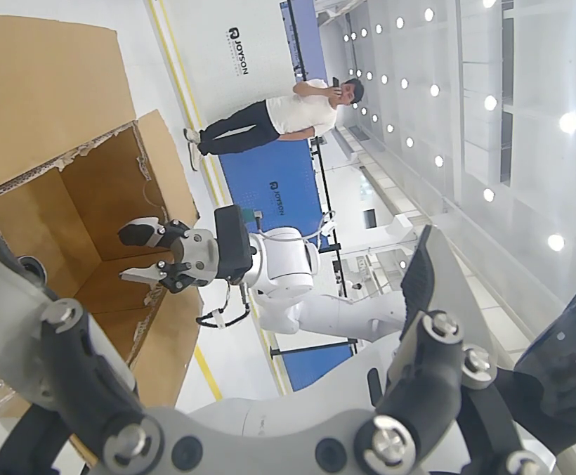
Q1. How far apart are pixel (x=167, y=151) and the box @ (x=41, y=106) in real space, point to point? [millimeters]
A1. Roughly 304 millimeters.

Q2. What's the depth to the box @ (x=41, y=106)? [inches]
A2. About 10 inches.

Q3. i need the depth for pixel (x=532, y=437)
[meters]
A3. 0.49 meters or so.

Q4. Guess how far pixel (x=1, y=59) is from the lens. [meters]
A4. 0.22 meters.

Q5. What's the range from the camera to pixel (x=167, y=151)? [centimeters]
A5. 57 centimeters, roughly.

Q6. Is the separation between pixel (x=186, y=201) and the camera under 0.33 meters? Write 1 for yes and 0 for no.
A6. 0

